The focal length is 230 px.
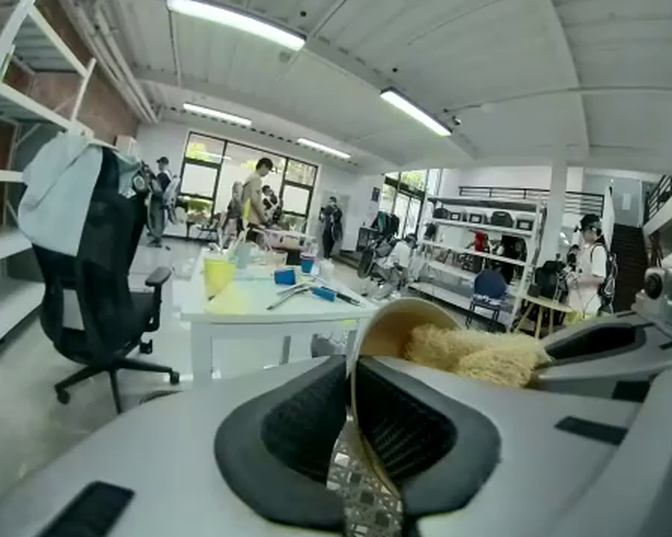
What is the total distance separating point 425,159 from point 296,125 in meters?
2.706

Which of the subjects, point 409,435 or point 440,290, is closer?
point 409,435

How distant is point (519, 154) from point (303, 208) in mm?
4458

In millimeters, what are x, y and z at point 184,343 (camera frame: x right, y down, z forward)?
(-1126, 575, 1514)

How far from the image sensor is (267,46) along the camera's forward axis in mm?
1804

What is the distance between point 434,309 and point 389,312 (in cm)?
3.3

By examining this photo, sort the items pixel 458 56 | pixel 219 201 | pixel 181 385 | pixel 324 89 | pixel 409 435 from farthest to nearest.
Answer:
pixel 219 201 > pixel 324 89 > pixel 458 56 > pixel 181 385 > pixel 409 435

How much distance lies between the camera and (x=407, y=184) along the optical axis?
4.681 meters

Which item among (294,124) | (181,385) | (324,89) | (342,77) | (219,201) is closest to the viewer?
(181,385)

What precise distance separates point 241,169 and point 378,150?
3026mm

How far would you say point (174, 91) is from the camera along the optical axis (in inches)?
107.05

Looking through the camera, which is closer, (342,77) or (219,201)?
(342,77)

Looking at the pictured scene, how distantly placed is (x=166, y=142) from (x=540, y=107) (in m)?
6.326

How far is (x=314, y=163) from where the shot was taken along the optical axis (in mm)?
4903

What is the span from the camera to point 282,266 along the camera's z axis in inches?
38.87

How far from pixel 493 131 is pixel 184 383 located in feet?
14.547

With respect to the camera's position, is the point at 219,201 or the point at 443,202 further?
the point at 219,201

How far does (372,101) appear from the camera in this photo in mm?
2678

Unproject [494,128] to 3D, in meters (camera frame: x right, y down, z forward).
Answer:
(2.305, -1.982, 2.474)

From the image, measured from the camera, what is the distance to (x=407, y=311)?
0.143 metres

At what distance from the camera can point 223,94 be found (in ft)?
9.172

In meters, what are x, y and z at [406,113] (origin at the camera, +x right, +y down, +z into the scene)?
(1.026, -2.272, 2.796)

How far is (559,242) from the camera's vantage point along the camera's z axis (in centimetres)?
233.2
